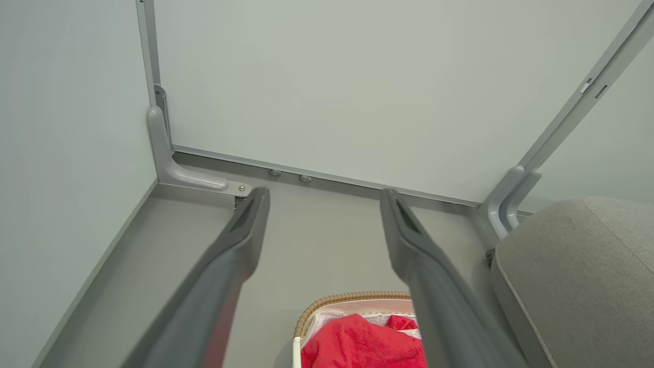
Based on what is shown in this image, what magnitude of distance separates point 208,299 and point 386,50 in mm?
615

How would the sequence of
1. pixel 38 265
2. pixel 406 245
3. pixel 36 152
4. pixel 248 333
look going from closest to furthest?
pixel 406 245 < pixel 36 152 < pixel 38 265 < pixel 248 333

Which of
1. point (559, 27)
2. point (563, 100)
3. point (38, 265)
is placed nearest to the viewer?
point (38, 265)

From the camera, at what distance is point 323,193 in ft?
2.740

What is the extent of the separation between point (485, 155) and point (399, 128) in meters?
0.265

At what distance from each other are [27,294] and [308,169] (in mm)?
590

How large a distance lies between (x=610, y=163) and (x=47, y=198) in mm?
1263

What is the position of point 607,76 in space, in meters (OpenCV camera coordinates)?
(0.665, -0.255, 0.636)

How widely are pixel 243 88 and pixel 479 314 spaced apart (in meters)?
0.642

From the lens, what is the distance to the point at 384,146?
0.728 metres

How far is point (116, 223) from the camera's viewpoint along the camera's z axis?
471mm

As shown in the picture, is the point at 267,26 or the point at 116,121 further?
the point at 267,26

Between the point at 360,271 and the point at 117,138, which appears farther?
the point at 360,271

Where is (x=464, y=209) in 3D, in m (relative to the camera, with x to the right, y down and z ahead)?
(0.471, 0.087, 0.958)

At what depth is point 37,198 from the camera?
289 millimetres

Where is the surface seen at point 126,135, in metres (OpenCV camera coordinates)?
(-0.341, -0.083, 0.451)

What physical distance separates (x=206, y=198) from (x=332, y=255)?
1.163 ft

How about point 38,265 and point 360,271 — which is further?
point 360,271

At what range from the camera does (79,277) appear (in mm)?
391

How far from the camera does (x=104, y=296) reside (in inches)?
18.77

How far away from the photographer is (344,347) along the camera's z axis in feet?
1.257

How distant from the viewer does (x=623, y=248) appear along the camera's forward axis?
443mm

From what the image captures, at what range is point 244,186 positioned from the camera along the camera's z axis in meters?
0.661
